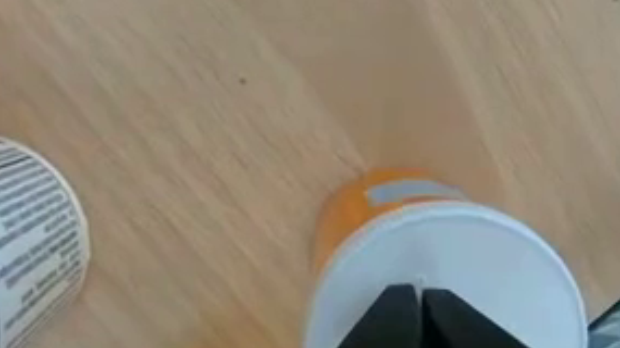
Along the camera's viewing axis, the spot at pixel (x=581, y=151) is 0.170m out.
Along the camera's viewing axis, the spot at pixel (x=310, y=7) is 0.163m out.
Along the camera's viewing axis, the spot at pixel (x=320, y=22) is 0.164m out.
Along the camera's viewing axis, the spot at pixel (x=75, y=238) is 0.159m out.
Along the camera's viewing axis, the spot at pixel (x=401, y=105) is 0.167m out.
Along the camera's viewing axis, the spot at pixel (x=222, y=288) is 0.174m out.
